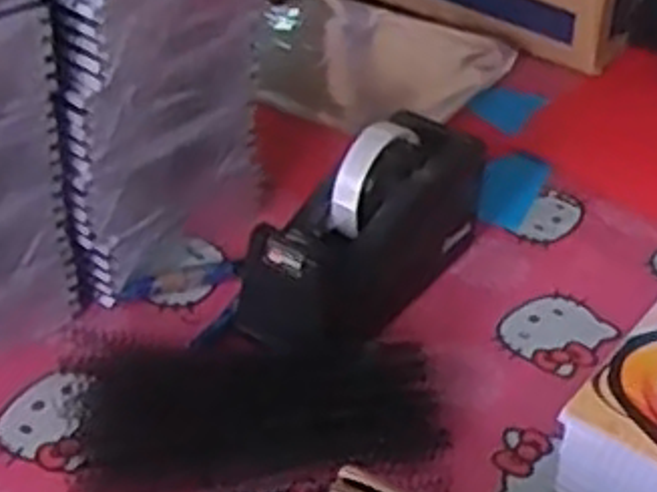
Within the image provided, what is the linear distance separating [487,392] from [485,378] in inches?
0.50

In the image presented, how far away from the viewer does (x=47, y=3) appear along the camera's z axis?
67.4cm

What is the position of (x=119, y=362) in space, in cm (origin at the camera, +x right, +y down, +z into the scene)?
(-13.3, 7.6, 74.3)

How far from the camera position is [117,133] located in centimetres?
73.9

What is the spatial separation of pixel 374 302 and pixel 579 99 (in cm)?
43.0

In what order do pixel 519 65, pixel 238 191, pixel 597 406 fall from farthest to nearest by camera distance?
pixel 519 65, pixel 238 191, pixel 597 406

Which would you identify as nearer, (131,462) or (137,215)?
(131,462)

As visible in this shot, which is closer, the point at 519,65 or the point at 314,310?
the point at 314,310

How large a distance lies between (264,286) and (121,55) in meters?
0.166

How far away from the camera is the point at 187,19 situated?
739mm

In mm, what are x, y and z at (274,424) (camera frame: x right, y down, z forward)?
(-32, 110, 694)

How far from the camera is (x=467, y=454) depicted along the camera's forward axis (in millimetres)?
691

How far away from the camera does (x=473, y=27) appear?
1230 millimetres

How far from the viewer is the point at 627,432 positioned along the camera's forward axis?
548 millimetres

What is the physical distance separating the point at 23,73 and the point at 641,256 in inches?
19.14

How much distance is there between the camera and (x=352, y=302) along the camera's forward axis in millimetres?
741

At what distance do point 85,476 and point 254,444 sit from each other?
0.099 m

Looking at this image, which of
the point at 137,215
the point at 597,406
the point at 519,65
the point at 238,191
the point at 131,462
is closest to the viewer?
the point at 597,406

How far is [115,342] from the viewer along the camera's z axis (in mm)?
757

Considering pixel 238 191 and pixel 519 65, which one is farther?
pixel 519 65

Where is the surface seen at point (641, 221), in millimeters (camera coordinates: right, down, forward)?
(261, -20, 920)

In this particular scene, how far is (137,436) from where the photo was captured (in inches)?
27.18

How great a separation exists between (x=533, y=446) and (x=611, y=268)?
0.718 feet
